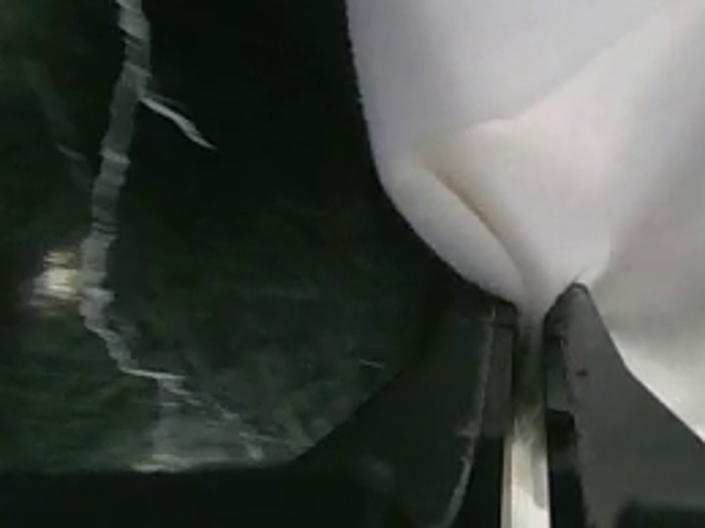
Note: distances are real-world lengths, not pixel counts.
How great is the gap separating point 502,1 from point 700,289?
0.05 m

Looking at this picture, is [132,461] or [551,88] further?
[132,461]

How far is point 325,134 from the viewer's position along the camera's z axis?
0.15 metres

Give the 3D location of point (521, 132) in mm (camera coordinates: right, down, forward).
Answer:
(23, -18, 143)

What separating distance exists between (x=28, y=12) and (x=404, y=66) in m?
0.04

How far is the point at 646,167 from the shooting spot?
5.86 inches

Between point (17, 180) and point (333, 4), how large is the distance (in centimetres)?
4.6

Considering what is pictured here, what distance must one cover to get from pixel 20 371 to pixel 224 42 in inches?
2.17

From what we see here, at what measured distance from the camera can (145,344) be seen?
160 mm

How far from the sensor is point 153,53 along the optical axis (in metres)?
0.14

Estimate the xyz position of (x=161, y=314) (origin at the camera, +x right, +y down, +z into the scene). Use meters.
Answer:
(-0.026, 0.007, 0.158)

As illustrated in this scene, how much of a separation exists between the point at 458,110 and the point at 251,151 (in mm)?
29

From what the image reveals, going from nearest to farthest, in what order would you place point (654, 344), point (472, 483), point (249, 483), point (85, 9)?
point (249, 483) < point (472, 483) < point (85, 9) < point (654, 344)

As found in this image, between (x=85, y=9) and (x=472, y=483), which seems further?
(x=85, y=9)

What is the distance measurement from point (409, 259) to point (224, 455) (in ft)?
0.14

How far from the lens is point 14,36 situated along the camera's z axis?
5.26 inches

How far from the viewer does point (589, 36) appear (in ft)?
0.46

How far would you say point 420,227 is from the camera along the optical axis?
0.15 meters

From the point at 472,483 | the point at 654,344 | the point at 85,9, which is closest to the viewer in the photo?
the point at 472,483

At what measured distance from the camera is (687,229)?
0.495ft

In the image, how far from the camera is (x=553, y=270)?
0.479 feet

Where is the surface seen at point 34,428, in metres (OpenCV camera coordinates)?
(-0.044, 0.023, 0.163)

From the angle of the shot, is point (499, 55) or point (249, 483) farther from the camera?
point (499, 55)
